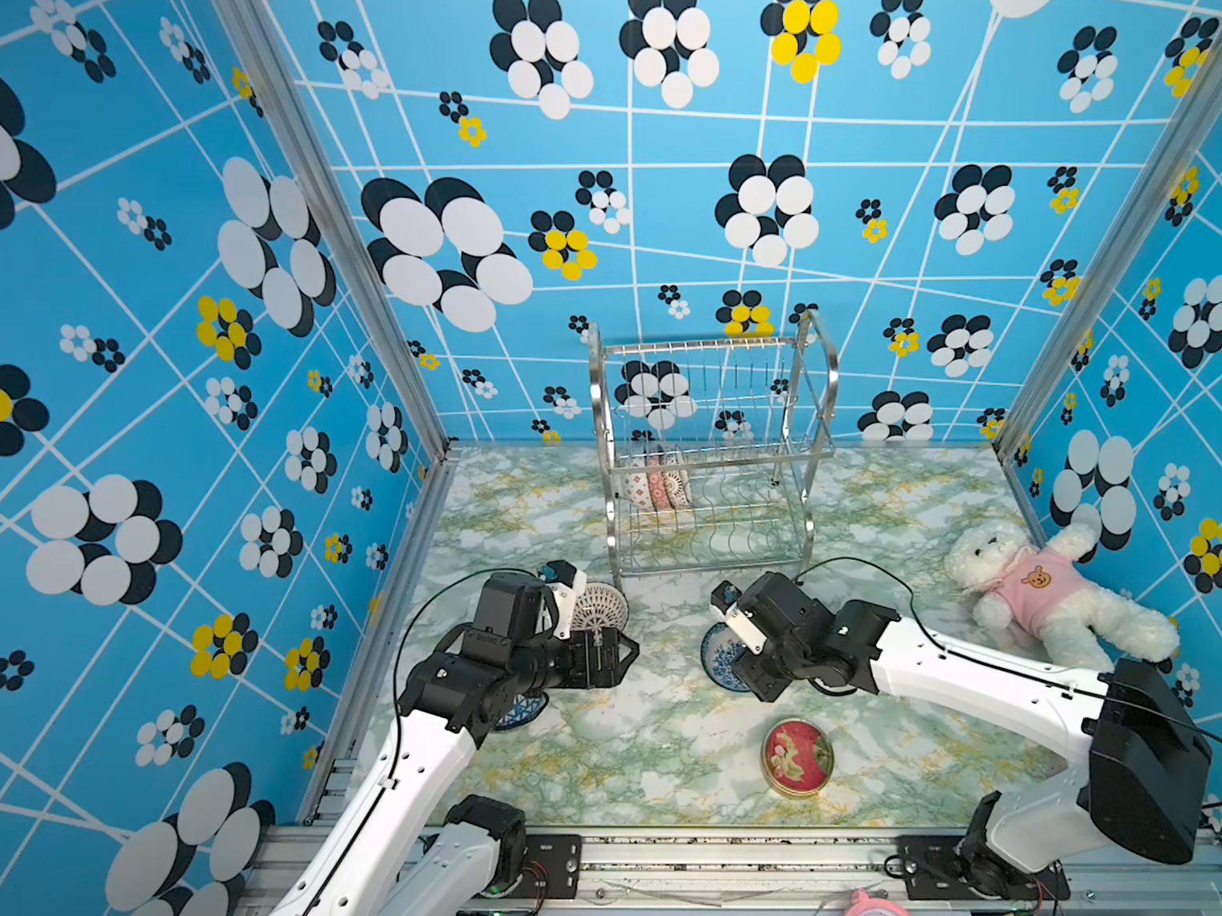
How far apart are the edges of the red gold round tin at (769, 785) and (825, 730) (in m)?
0.106
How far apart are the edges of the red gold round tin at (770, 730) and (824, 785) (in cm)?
9.7
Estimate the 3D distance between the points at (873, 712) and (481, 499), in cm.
78.8
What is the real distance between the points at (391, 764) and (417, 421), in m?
0.866
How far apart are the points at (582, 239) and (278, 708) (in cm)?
81.0
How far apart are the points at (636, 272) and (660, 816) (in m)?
0.828
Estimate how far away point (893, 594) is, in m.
1.007
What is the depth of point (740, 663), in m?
0.724
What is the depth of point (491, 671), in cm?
53.9
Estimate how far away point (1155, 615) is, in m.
0.821
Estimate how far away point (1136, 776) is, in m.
0.409
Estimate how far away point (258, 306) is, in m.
0.763
